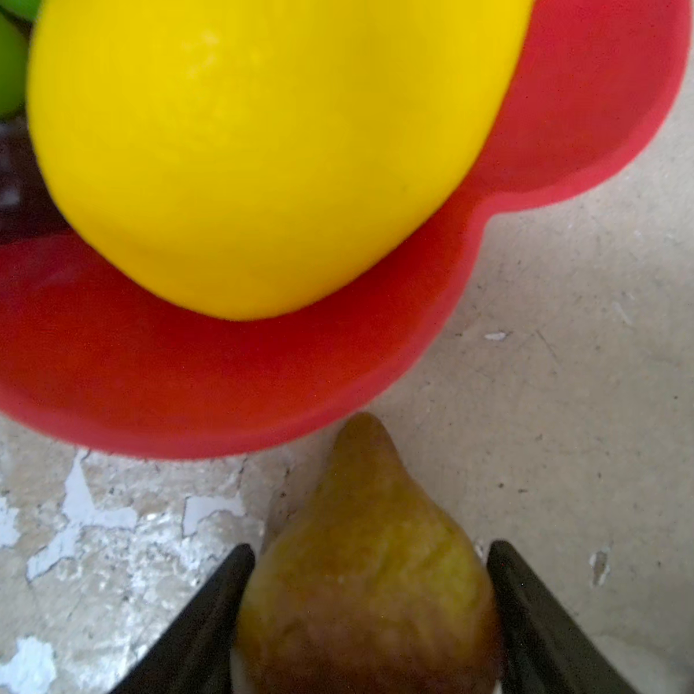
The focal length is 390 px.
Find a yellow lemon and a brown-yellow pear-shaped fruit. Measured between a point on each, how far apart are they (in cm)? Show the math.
Yellow lemon: at (252, 138), depth ≈ 4.6 cm
Brown-yellow pear-shaped fruit: at (368, 611), depth ≈ 6.5 cm
Gap across the image ≈ 6.6 cm
Depth gap = 6.5 - 4.6 = 1.9 cm
Straight-line distance = sqrt(gap across the image^2 + depth gap^2) = sqrt(6.6^2 + 1.9^2) = 6.9 cm
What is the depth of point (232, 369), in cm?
6.9
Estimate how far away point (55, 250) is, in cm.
9.2
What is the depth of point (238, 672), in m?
0.066
